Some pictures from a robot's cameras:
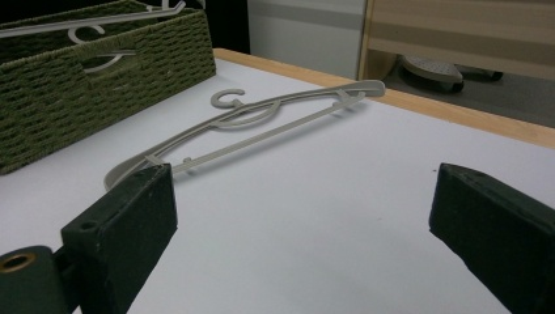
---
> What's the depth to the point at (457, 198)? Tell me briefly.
Somewhere near 82mm.
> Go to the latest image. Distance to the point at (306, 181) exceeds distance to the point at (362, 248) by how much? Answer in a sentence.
My estimate is 70mm.
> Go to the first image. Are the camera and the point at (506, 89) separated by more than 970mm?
yes
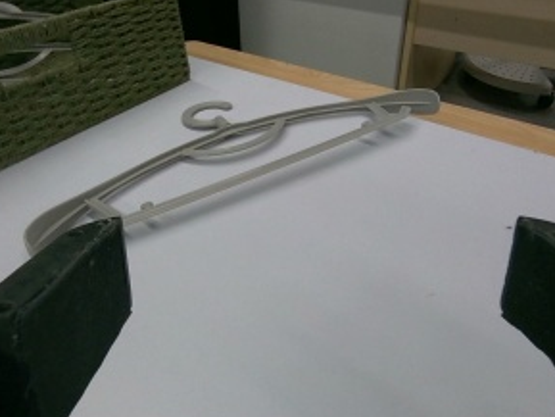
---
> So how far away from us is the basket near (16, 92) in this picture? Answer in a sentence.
That's 407mm.
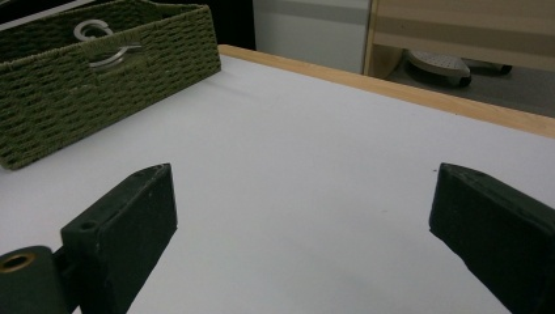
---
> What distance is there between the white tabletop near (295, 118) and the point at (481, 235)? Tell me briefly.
approx 355mm
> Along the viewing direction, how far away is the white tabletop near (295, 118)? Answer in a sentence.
It's roughly 421mm from the lens.
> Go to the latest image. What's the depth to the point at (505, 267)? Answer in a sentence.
It's about 69mm away.
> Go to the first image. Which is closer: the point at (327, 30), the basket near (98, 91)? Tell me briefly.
Looks like the basket near (98, 91).
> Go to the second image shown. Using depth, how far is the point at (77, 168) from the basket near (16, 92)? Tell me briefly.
93mm
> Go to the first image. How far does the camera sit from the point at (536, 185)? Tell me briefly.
304mm or so.
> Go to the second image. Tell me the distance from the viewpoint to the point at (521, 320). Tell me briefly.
90mm or so.
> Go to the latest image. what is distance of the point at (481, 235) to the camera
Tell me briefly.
75mm or so.
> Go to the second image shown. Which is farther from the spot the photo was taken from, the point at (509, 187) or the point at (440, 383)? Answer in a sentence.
It's the point at (509, 187).
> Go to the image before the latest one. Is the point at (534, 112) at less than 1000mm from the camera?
no
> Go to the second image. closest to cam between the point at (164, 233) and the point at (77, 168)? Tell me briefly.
Closer: the point at (164, 233)
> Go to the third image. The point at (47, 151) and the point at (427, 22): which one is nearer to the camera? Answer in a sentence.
The nearer one is the point at (47, 151).
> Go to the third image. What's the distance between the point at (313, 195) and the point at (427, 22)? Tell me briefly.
Around 1318mm, point to point.
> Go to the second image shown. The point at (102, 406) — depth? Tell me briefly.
Roughly 231mm.
